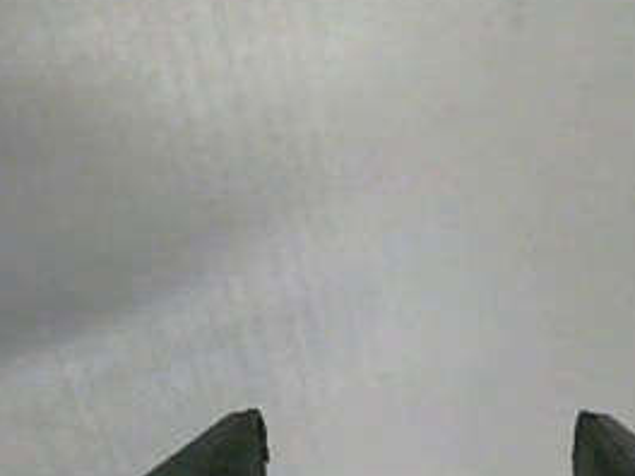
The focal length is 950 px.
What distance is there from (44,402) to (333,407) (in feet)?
0.198

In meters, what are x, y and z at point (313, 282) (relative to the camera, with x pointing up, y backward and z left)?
(-0.010, -0.200, 0.000)

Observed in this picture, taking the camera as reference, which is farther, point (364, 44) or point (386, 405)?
point (386, 405)

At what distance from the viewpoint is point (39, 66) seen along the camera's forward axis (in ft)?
0.567

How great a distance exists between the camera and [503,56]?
0.204 metres

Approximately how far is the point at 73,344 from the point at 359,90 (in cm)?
7.5

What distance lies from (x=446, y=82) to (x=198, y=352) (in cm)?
7.6

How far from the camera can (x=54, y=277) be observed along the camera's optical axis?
18.1cm

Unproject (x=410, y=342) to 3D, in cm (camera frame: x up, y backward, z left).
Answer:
(-2.4, -21.2, -2.1)

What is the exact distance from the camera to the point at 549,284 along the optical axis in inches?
8.74

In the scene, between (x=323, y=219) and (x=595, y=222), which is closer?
(x=323, y=219)

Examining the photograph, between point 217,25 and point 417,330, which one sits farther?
point 417,330

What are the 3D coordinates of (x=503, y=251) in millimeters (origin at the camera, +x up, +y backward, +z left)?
(-3, -215, -43)

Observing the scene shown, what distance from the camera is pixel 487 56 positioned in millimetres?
203

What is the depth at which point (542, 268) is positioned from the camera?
0.723 ft

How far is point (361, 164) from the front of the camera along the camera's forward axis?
19.8cm

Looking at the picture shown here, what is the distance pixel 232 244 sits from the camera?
0.631 feet

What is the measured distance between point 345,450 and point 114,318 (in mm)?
61

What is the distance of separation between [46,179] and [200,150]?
0.028 meters

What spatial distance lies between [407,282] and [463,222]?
0.060 ft

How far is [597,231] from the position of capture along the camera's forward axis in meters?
0.224
